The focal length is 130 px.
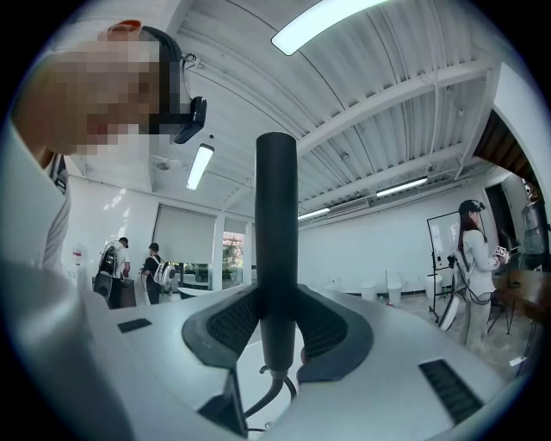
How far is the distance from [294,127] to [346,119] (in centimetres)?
65.8

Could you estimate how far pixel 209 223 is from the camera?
3.46 m

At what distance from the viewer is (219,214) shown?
3.61 m

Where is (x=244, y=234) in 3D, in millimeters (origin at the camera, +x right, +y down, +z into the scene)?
(-1128, 397, 4158)

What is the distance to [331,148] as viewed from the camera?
1.81 m

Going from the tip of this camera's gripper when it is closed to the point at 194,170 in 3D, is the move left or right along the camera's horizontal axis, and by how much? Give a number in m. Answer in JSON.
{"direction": "left", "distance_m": 1.243}

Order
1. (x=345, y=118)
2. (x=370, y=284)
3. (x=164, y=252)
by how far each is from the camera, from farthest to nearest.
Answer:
(x=370, y=284) → (x=164, y=252) → (x=345, y=118)

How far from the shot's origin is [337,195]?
9.750 feet

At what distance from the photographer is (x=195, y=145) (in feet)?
5.26

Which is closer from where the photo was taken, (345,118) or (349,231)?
(345,118)

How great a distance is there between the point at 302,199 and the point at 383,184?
7.085 feet

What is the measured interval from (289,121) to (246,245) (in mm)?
3549

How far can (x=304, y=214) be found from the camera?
3.86 m

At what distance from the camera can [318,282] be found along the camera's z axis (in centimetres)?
441.2

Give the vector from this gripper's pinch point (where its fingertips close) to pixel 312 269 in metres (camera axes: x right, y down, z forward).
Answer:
(1.290, 1.725, 4.606)

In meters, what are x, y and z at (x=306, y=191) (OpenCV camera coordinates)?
(0.689, -0.774, 3.145)

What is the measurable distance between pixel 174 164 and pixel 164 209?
1.86 meters

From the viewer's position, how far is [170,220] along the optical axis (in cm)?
273.5

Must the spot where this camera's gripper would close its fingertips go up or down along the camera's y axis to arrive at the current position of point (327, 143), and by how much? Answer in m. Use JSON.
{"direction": "up", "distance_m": 1.253}

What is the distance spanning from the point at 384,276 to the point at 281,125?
435.5cm

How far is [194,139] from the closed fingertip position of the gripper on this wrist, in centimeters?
222.0

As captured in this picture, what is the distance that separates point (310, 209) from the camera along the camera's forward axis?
4035 mm

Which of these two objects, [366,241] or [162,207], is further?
[366,241]

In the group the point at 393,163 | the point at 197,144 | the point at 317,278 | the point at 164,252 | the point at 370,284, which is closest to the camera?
the point at 197,144

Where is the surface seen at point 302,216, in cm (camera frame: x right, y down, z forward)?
(73.0, -18.1, 387.0)

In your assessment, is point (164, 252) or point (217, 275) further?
point (217, 275)

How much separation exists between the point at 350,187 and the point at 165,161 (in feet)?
11.60
